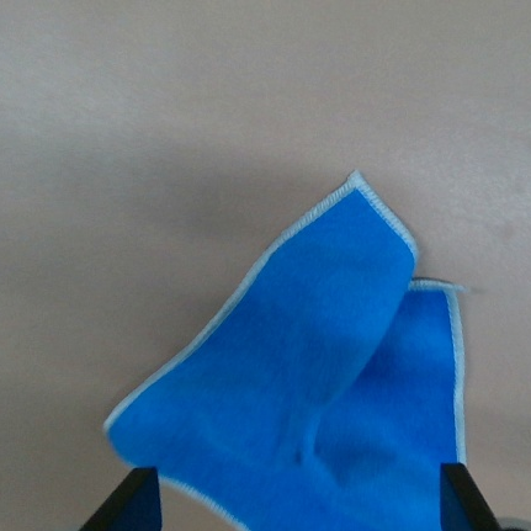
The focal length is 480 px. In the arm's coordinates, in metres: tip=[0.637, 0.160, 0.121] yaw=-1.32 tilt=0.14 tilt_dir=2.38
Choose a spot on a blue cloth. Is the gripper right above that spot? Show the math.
Blue cloth: at (307, 418)
Spot straight below the gripper: (333, 372)
Error right in the image ≈ -0.016 m
Error up in the image ≈ -0.029 m
Image right, in the arm's axes = (cos(yaw), sin(yaw)) = (cos(-1.32), sin(-1.32)) = (0.248, -0.969)
Image up, in the arm's axes = (-sin(yaw), cos(yaw)) = (0.969, 0.248)
Move = error right * image right + error up * image up = -0.016 * (0.248, -0.969) + (-0.029) * (0.969, 0.248) = (-0.032, 0.008) m
New position = tip + move = (0.637, 0.160) + (-0.032, 0.008) = (0.605, 0.168) m
Distance to move = sqrt((-0.032)^2 + 0.008^2) = 0.033 m
Lined up (within 0.02 m)? 0.033 >= 0.02, so no
